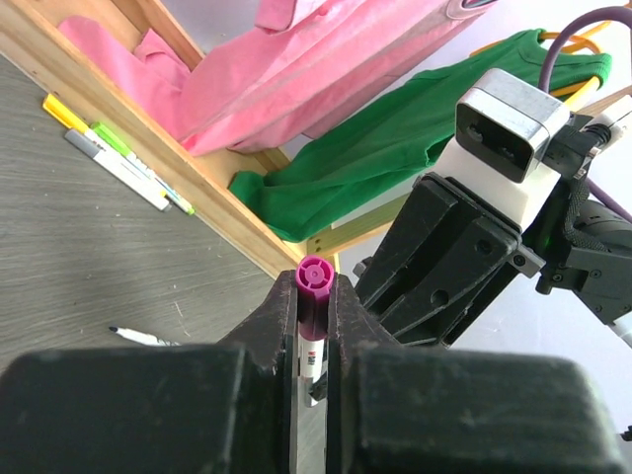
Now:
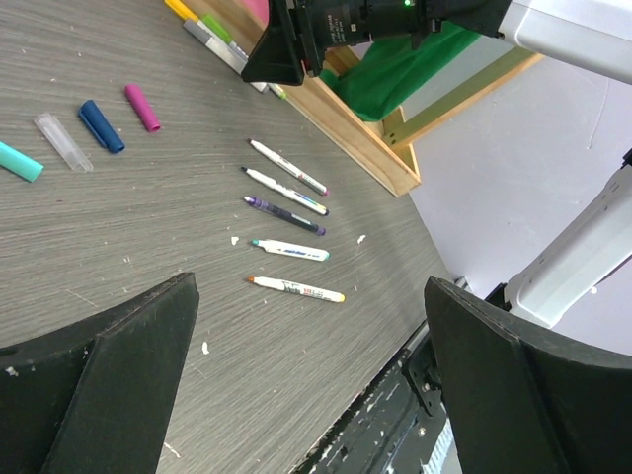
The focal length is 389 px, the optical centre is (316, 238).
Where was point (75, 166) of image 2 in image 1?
out of view
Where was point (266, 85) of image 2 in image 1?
[169, 201]
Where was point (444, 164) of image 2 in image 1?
hidden
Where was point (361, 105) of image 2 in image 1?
[282, 221]
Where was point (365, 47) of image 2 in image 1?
[299, 149]
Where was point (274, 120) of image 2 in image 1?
[172, 246]
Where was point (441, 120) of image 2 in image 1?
[368, 236]
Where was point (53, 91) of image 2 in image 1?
out of view
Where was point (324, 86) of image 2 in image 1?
[238, 203]
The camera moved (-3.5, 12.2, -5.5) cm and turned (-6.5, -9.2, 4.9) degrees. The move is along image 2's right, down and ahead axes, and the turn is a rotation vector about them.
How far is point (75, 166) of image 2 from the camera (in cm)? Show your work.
In image 1: out of view, so can't triangulate
Depth by eye ≈ 26.6 cm
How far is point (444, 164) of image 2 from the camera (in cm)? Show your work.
In image 1: hidden, so can't triangulate
Depth by eye ≈ 80.3 cm
